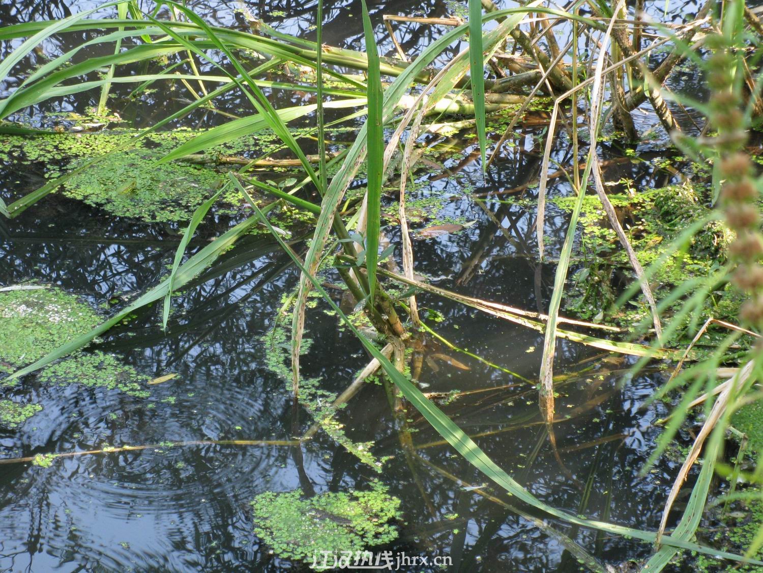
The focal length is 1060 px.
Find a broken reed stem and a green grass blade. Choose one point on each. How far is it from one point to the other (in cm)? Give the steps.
Broken reed stem: at (626, 245), depth ≈ 152.9 cm
Green grass blade: at (248, 128), depth ≈ 163.3 cm
Gap in the image plane ≈ 58.6 cm
Depth gap = 163.3 − 152.9 = 10.4 cm
Total distance = √(gap in the image plane² + depth gap²) = √(58.6² + 10.4²) = 59.5 cm
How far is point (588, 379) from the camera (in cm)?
175.0
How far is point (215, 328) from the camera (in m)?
1.901
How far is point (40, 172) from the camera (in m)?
2.428
